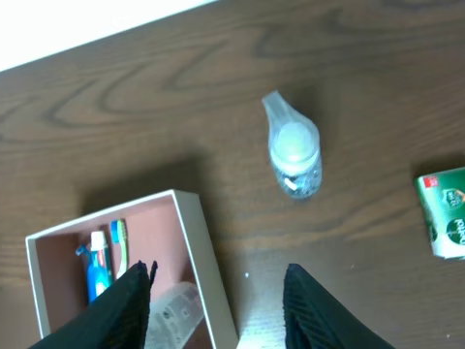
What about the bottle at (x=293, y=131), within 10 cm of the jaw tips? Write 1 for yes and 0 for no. 0
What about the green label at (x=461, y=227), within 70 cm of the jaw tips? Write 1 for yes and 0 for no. 1
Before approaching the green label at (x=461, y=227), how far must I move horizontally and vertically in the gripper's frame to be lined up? 24.6 cm right, 10.9 cm down
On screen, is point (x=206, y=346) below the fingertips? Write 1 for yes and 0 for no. 1
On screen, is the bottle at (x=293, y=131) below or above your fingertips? above
